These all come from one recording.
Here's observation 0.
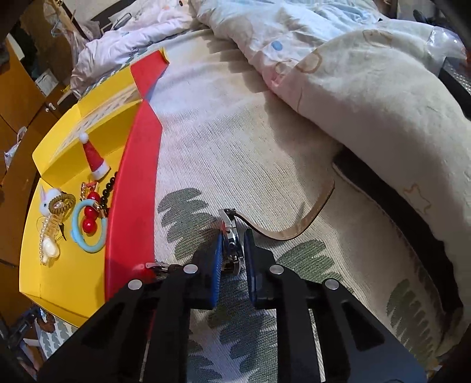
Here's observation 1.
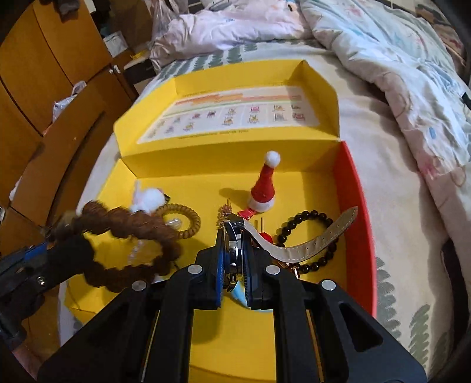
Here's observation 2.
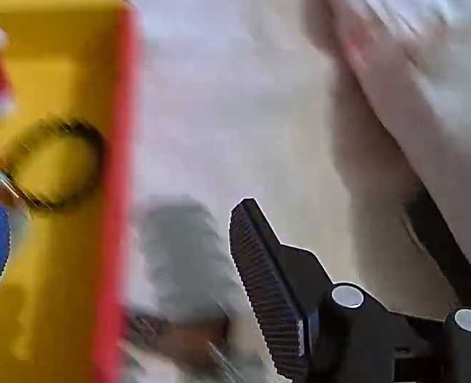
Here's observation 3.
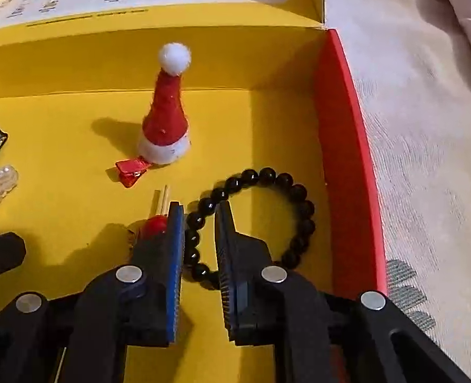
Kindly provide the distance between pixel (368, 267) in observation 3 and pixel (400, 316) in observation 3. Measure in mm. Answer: I'd say 50 millimetres.
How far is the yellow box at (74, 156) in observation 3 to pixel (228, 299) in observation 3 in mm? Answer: Roughly 158 millimetres.
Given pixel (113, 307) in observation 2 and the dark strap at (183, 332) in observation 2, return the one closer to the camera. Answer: Pixel (113, 307) in observation 2 is nearer the lens.
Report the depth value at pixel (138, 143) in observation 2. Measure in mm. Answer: That's 286 millimetres.
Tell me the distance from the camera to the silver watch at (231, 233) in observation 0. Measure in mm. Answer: That's 128 millimetres.
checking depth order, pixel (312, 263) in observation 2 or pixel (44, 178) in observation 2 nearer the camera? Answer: Pixel (312, 263) in observation 2, I think.
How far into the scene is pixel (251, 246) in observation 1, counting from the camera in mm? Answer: 98 millimetres or so.
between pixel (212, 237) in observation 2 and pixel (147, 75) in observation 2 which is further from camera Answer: Pixel (147, 75) in observation 2 is deeper.
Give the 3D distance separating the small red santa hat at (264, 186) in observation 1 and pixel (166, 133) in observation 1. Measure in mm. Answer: Roughly 183 millimetres.
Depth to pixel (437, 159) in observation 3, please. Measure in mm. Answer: Somewhere near 189 millimetres.
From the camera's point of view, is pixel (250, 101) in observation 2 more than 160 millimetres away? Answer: yes
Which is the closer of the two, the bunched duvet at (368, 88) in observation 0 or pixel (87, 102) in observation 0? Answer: That's the bunched duvet at (368, 88) in observation 0.
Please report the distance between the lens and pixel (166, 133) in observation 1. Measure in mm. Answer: That's 266 millimetres.
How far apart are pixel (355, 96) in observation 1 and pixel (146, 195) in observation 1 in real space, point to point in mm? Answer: Best guess: 401 millimetres.
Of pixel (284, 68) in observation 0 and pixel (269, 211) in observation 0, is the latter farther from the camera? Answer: no
